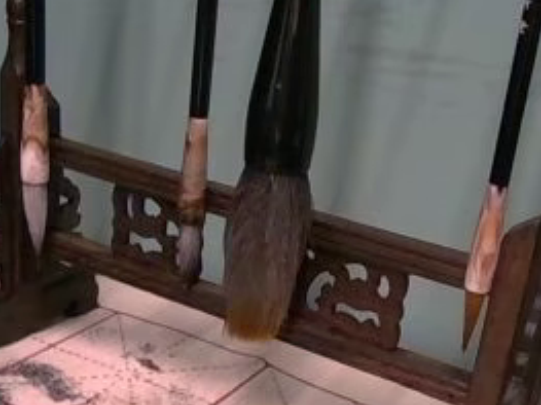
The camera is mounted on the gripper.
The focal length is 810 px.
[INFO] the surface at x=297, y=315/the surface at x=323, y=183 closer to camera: the surface at x=297, y=315
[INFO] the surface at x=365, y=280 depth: 313 mm
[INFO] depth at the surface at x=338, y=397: 383 mm
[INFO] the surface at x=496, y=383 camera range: 278 mm
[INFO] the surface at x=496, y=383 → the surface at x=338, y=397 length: 119 mm
